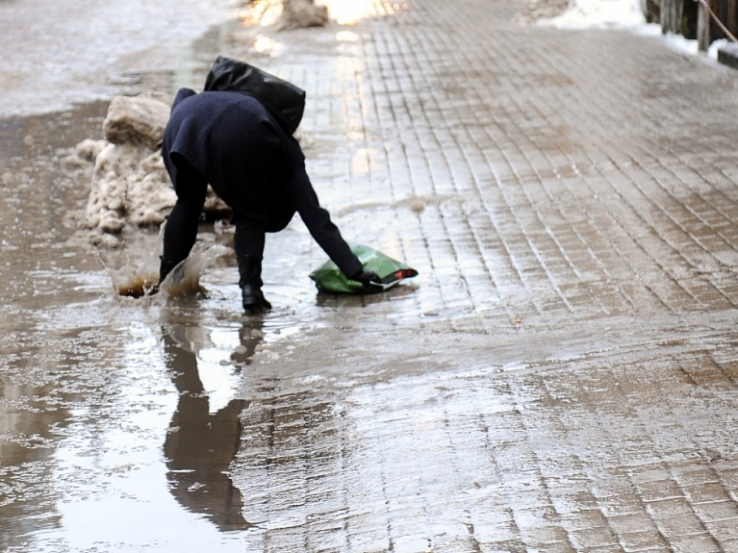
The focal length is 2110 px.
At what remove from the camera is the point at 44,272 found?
12383 millimetres

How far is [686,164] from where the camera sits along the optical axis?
14898 mm

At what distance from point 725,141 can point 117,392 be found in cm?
798

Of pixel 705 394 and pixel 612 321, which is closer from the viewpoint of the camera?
pixel 705 394

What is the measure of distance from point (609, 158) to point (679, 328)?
604 centimetres

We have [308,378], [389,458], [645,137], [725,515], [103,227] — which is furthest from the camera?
[645,137]

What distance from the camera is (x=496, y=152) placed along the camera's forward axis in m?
16.3

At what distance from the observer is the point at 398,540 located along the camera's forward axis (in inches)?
260

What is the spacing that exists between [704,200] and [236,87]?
12.4 feet

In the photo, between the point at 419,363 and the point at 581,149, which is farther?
the point at 581,149

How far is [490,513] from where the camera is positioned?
680cm

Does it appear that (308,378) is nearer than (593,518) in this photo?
No

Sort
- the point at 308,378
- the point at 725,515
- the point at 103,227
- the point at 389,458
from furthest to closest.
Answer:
1. the point at 103,227
2. the point at 308,378
3. the point at 389,458
4. the point at 725,515

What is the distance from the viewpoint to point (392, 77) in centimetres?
2286

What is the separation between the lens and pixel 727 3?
74.2ft

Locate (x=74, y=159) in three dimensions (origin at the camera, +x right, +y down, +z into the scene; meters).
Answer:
(-2.39, -0.95, 17.14)

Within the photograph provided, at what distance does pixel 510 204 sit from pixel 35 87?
11.2 meters

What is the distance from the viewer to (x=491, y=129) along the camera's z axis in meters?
17.7

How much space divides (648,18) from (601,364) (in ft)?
61.7

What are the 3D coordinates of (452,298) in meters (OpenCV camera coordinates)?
(0.43, 0.11, 10.91)

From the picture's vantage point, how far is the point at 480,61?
2409cm

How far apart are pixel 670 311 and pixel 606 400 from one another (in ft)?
5.99

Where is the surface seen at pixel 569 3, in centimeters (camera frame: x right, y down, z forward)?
(280, -382, 2953)
